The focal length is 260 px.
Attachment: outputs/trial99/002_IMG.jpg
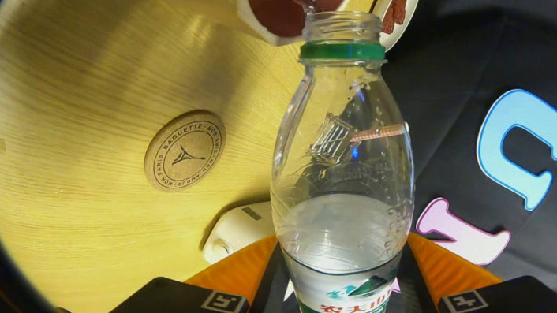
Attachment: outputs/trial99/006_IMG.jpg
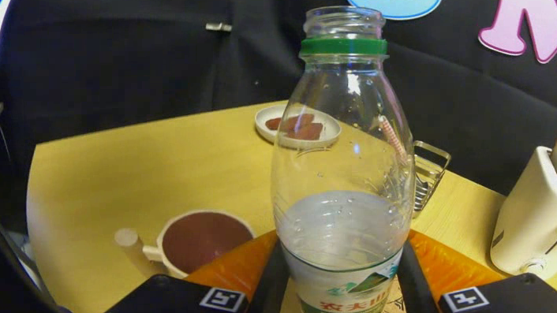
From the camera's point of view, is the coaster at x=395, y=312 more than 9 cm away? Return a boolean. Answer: True
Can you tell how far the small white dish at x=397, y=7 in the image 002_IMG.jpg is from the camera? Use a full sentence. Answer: The photo places the small white dish at x=397, y=7 in the image 002_IMG.jpg at a depth of 39.2 cm.
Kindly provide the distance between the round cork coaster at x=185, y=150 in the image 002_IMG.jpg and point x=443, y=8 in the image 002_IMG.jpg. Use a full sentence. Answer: As the crow flies, the round cork coaster at x=185, y=150 in the image 002_IMG.jpg to point x=443, y=8 in the image 002_IMG.jpg is 80.6 cm.
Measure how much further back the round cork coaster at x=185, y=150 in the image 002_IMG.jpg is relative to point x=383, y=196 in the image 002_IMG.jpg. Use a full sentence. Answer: The difference in camera distance, the round cork coaster at x=185, y=150 in the image 002_IMG.jpg minus point x=383, y=196 in the image 002_IMG.jpg, is 18.0 cm.
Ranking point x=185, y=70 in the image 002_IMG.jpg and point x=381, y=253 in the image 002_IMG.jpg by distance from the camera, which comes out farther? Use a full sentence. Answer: Of the two, point x=185, y=70 in the image 002_IMG.jpg and point x=381, y=253 in the image 002_IMG.jpg, the farther is point x=185, y=70 in the image 002_IMG.jpg.
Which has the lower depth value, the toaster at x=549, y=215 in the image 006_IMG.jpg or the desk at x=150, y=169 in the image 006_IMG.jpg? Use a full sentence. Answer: Of the toaster at x=549, y=215 in the image 006_IMG.jpg and the desk at x=150, y=169 in the image 006_IMG.jpg, the one in front from the camera's view is the toaster.
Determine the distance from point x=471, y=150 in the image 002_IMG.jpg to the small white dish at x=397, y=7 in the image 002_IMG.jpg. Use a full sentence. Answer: From point x=471, y=150 in the image 002_IMG.jpg to the small white dish at x=397, y=7 in the image 002_IMG.jpg it is 43.1 cm.
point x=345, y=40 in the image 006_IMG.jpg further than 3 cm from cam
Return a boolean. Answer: True
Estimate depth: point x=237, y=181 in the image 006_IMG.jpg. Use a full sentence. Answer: The camera is separated from point x=237, y=181 in the image 006_IMG.jpg by 41.9 cm.
